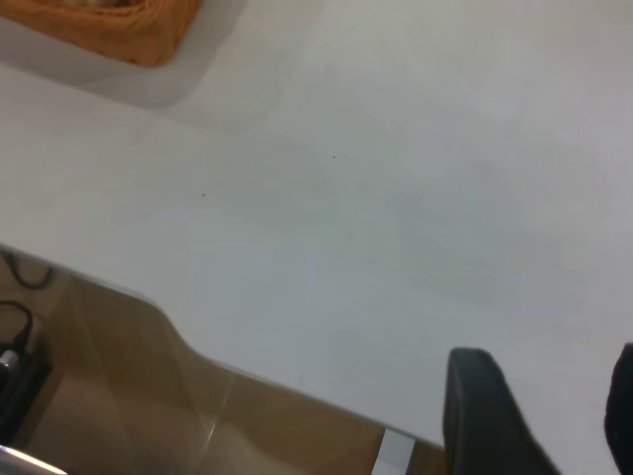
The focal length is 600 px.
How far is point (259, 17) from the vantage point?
1.668 feet

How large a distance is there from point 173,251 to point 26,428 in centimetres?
94.8

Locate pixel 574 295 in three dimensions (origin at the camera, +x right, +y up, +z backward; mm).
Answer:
(189, -38, -436)

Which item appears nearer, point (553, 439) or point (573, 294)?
point (553, 439)

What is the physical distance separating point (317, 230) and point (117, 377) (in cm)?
91.1

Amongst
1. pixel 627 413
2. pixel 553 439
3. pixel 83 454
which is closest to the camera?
pixel 627 413

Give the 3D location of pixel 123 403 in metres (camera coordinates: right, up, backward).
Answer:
(-0.373, -0.319, -1.201)

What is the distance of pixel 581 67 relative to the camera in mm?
506

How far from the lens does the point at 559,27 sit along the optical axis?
0.52 metres

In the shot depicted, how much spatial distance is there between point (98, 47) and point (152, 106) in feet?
0.19

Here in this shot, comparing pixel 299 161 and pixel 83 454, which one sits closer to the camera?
pixel 299 161

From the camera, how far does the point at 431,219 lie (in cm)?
45.1

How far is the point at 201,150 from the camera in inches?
18.19

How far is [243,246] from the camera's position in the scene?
0.44 meters

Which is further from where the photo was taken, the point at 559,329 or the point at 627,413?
the point at 559,329

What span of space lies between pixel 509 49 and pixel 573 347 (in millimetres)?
251

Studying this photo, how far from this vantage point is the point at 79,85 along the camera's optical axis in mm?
477

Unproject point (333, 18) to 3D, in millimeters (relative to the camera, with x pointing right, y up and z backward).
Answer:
(19, 190, -512)

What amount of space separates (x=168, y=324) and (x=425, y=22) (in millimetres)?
327

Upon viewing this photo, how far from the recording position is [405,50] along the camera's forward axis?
504 millimetres

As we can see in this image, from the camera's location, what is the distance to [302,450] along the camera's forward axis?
117.7 cm

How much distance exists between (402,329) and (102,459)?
3.109 feet

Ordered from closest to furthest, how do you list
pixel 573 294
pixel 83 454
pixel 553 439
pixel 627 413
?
1. pixel 627 413
2. pixel 553 439
3. pixel 573 294
4. pixel 83 454
